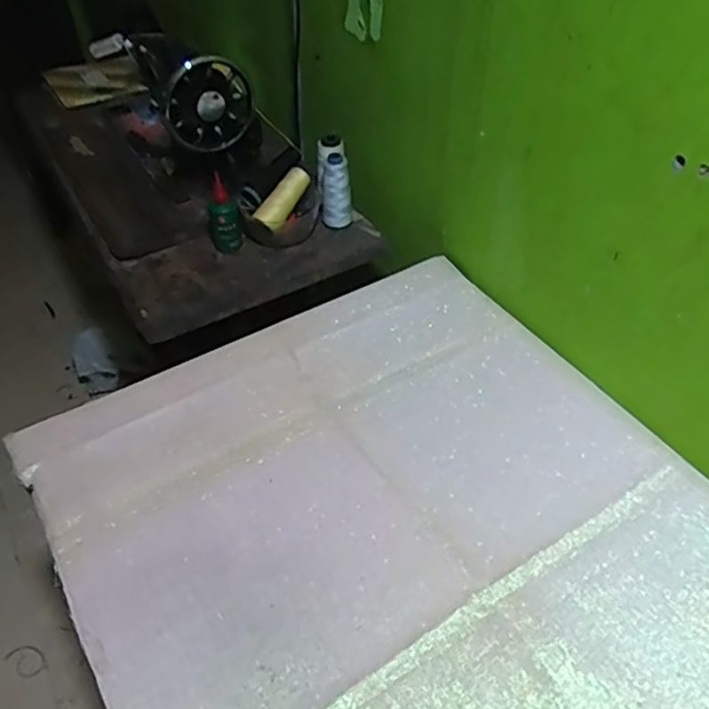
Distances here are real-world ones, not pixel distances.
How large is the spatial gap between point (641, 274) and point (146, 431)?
0.565 m

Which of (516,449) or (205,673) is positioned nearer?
(205,673)

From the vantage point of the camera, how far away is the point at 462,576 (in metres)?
0.615

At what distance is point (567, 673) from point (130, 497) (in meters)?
0.453

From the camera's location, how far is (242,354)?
2.659 ft

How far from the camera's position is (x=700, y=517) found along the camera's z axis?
645 millimetres

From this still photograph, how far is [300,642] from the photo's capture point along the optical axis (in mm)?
569

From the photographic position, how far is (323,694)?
0.539 meters

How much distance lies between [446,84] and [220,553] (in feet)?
2.127

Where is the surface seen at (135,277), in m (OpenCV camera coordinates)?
(-0.317, -0.111, 0.931)

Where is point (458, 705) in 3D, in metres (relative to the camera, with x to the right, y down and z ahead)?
(0.086, 0.288, 0.527)

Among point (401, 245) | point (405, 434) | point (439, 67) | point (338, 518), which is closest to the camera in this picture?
point (338, 518)

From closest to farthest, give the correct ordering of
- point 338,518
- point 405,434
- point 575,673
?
point 575,673, point 338,518, point 405,434

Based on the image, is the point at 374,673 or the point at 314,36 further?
the point at 314,36

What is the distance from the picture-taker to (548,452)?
71.0cm

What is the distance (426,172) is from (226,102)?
32.7 centimetres

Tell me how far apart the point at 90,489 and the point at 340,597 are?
296mm

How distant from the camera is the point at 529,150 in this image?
72.7cm

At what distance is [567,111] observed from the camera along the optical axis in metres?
0.655

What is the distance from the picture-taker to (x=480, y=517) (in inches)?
25.83

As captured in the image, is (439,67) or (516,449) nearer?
(516,449)

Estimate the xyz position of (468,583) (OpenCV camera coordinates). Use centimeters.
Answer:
(10.8, 21.7, 60.9)

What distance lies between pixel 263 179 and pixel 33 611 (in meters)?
1.046
